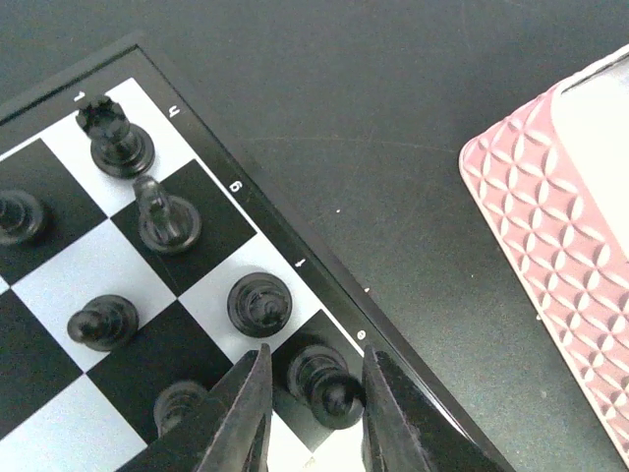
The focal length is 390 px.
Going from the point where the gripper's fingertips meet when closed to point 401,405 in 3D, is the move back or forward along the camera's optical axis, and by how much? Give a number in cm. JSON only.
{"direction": "back", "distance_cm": 3.2}

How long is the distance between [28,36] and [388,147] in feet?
0.445

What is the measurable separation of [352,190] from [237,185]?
1.88 inches

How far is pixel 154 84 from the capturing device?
0.124 m

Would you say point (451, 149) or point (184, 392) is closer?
point (184, 392)

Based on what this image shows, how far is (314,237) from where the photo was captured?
12.9 cm

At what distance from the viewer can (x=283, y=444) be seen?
0.115m

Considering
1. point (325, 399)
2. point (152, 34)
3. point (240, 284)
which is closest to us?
point (325, 399)

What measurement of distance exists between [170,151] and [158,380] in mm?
69

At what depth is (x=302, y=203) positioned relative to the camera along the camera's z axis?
5.75 inches

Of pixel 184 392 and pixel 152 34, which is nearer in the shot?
pixel 184 392

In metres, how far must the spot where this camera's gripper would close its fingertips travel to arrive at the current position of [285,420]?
0.032

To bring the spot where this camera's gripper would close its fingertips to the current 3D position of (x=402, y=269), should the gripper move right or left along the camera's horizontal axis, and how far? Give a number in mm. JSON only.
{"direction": "right", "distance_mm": 33}

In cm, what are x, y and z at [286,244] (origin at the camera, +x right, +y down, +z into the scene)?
(-0.9, 0.2, 12.6)

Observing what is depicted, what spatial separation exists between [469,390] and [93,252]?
142 mm

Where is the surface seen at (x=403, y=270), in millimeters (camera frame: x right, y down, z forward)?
(34, 13, 151)

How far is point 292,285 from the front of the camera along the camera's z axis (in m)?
0.124

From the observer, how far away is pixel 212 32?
0.148 m

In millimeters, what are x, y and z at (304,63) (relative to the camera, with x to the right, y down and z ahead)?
(-5, -71, 155)

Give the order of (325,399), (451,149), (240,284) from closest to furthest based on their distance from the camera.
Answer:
(325,399)
(240,284)
(451,149)

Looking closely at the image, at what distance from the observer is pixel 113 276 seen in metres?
0.112

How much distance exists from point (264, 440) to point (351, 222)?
3.34 inches

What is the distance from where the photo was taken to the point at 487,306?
15.8cm

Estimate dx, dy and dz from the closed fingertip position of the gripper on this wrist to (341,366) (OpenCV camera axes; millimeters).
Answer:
(7, 5, 21)

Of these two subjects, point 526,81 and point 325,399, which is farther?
point 526,81

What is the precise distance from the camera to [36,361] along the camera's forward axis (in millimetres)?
104

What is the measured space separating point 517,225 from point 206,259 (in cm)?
11.6
